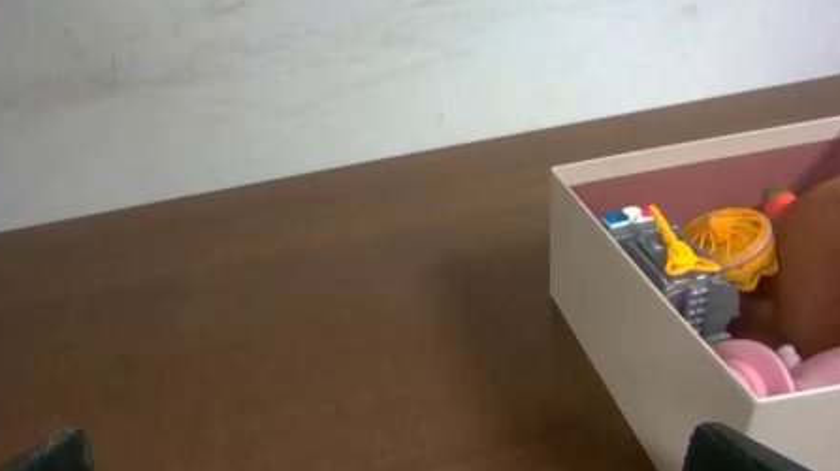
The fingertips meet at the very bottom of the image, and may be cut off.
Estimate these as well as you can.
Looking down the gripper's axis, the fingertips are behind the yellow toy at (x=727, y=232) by 230 millimeters.
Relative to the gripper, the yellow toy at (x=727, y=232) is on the right.
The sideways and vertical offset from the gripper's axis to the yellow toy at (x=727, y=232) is 180 millimeters to the right and 69 millimeters down.
